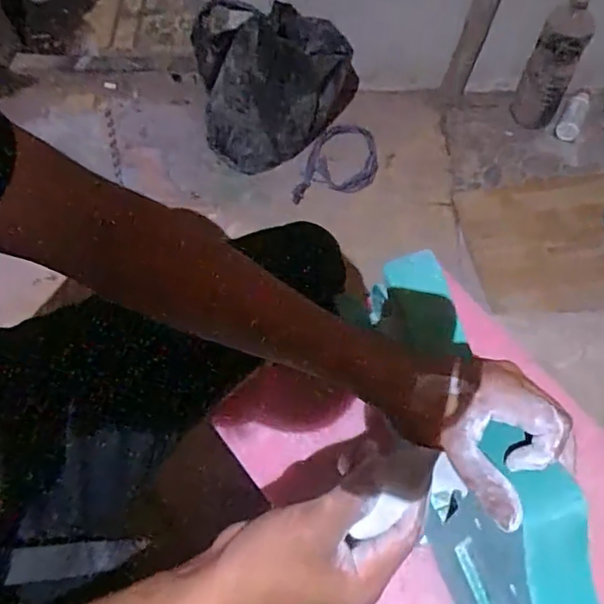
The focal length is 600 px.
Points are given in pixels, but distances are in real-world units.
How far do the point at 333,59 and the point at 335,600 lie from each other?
1.015 meters

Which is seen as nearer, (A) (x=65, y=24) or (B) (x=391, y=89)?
(B) (x=391, y=89)

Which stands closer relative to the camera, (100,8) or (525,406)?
(525,406)

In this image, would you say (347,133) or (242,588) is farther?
(347,133)

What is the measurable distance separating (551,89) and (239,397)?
104.7 centimetres

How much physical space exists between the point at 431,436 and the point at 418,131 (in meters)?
1.084

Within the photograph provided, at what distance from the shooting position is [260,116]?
1.183m

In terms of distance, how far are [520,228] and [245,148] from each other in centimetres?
60.2

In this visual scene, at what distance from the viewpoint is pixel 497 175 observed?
129.0 cm

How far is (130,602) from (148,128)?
1165mm

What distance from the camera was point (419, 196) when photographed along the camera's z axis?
1.274m

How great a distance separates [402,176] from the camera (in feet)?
4.255

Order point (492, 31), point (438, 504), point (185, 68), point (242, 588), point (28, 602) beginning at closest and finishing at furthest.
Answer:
1. point (242, 588)
2. point (28, 602)
3. point (438, 504)
4. point (492, 31)
5. point (185, 68)

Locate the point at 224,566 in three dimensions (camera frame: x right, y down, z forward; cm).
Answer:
(-4.2, 14.6, 33.4)

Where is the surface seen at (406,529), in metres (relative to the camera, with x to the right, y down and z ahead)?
(0.059, 0.129, 0.335)

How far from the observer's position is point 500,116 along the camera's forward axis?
1.320 meters

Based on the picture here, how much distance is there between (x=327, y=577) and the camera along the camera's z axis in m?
0.329

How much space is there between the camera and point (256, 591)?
1.078ft

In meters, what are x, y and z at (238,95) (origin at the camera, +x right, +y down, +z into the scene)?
(-0.120, -0.396, 1.153)

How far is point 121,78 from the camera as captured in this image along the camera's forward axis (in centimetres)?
138.8

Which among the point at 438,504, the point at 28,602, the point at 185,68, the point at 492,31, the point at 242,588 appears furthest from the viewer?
the point at 185,68

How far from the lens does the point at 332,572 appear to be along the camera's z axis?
12.97 inches

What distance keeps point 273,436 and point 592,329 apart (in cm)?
40.3
